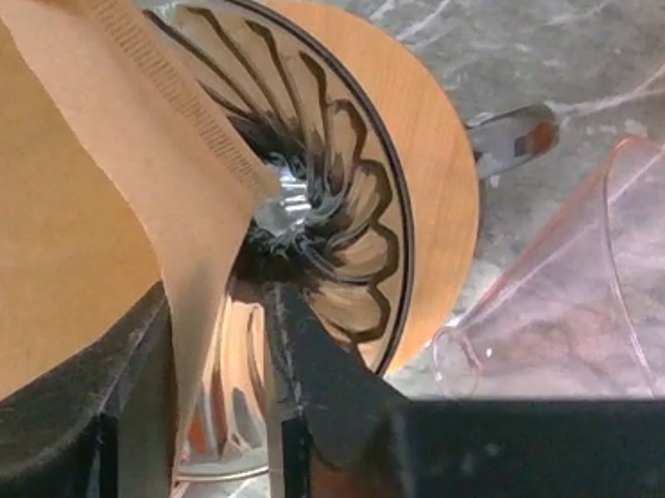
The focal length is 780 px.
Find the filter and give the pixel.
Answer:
[18,185]

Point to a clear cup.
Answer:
(612,292)

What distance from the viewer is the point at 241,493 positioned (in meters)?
0.37

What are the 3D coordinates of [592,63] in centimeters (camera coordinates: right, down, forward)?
(9.8, -7.1, 30.2)

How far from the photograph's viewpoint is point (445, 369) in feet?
1.10

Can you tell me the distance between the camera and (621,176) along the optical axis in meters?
0.31

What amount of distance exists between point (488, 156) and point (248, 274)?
3.17 inches

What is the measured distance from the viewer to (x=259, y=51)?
166 millimetres

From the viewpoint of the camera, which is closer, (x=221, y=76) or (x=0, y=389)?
(x=0, y=389)

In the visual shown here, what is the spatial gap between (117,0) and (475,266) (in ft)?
0.69

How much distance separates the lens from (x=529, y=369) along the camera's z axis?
0.33 meters

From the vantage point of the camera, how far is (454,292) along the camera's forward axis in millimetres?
223

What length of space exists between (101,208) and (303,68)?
5.1cm

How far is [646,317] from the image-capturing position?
31.4 cm

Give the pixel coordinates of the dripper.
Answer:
(321,185)

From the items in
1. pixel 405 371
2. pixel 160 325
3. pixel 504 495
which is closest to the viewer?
pixel 504 495

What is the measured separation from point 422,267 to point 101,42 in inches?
4.43

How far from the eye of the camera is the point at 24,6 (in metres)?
0.13

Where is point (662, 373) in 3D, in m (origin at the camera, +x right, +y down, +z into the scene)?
(0.126, 0.047, 0.317)

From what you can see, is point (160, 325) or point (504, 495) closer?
point (504, 495)
